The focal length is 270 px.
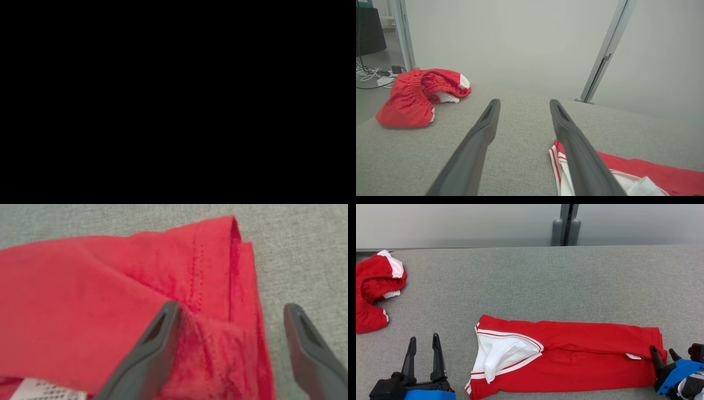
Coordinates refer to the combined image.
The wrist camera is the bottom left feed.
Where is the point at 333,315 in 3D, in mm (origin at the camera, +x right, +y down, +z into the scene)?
(68, 6, 102)

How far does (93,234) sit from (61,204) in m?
0.050

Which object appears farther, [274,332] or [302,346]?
[274,332]

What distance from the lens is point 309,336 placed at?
8.1 cm

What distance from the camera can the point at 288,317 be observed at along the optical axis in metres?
0.091

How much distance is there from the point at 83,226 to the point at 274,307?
0.121 m

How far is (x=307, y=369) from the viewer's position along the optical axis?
0.072 metres

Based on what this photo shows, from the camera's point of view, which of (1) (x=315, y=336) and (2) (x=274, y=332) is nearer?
(1) (x=315, y=336)

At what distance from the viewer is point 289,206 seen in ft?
0.427

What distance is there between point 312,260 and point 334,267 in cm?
1.1

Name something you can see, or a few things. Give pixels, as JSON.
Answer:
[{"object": "label", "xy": [44, 397]}, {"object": "hem", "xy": [232, 262]}]

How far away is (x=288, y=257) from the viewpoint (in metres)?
0.118

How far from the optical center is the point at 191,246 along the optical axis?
120 mm

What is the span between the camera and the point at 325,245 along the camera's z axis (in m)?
0.115

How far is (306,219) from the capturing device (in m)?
0.124

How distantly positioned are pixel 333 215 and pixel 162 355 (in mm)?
110

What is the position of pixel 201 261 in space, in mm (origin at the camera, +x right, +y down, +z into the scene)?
(12, -18, 115)
